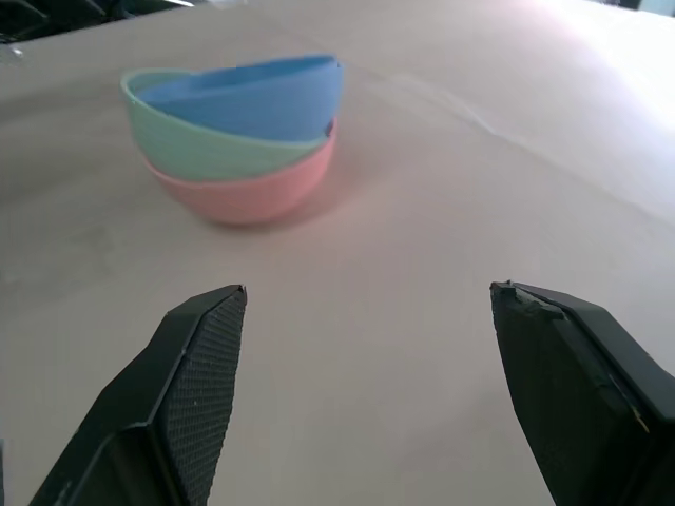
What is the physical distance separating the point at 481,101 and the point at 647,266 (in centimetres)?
22.8

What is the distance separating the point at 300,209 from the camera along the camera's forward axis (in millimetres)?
294

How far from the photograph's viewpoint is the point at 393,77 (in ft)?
1.48

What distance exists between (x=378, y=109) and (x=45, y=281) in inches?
12.25

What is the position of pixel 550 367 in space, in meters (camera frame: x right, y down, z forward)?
(0.039, 0.020, 0.073)

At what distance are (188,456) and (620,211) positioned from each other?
310 mm

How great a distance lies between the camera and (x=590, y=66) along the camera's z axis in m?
0.45

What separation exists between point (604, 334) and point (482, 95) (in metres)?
0.40

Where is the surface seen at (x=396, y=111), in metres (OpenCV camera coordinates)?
(0.061, -0.136, 0.395)

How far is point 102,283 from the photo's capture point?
25.8cm

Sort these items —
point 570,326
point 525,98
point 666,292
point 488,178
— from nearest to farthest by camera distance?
point 570,326, point 666,292, point 488,178, point 525,98

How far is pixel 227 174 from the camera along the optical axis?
0.24 metres

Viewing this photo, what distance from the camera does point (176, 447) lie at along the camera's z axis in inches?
2.40

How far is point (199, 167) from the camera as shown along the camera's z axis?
235 mm

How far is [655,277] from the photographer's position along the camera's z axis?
0.23 metres

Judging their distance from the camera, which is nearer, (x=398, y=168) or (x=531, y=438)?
(x=531, y=438)

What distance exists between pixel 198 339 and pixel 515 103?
0.41m

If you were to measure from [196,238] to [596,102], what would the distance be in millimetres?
386

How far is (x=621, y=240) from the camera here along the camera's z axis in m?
0.26

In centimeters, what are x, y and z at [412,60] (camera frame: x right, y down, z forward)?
(9.6, -22.9, 48.7)

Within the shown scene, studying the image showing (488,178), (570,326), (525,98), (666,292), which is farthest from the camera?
(525,98)

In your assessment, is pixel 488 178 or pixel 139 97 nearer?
pixel 139 97
